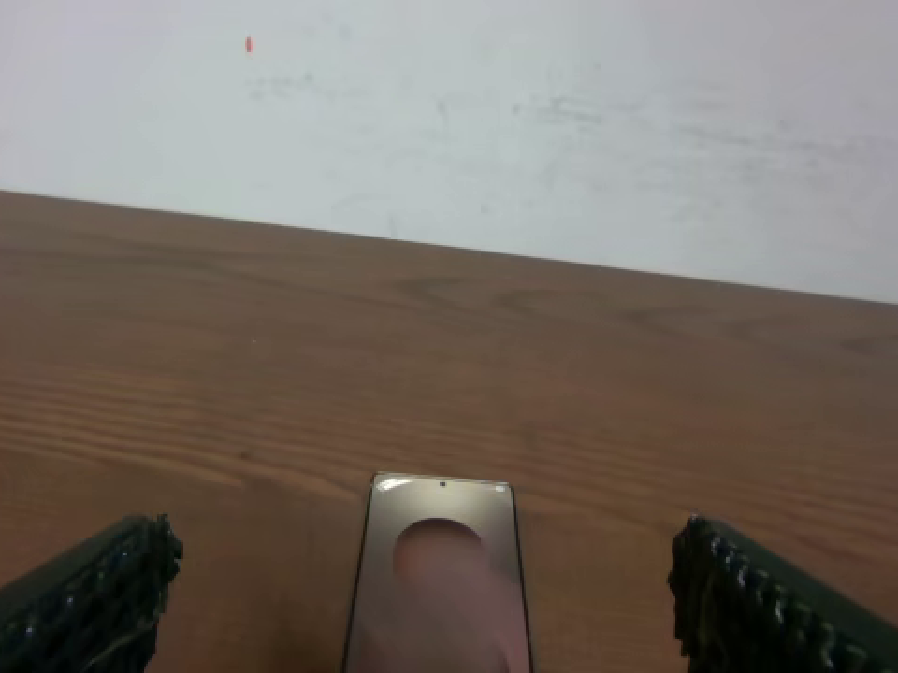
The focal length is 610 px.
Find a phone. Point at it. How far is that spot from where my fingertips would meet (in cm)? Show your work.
Where the fingertips would meet: pixel (419, 552), depth ≈ 9.5 cm
Phone: pixel (440, 615), depth ≈ 26.9 cm
Ahead = object depth - fingertip depth = 26.9 - 9.5 = 17.4 cm
Right of the fingertips ≈ 0.8 cm
Down from the fingertips ≈ 9.0 cm
Straight-line distance = sqrt(ahead^2 + right^2 + down^2) = sqrt(17.4^2 + 0.8^2 + 9.0^2) = 19.6 cm
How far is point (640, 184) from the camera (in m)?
0.580
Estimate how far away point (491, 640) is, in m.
0.261
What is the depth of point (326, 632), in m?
0.258
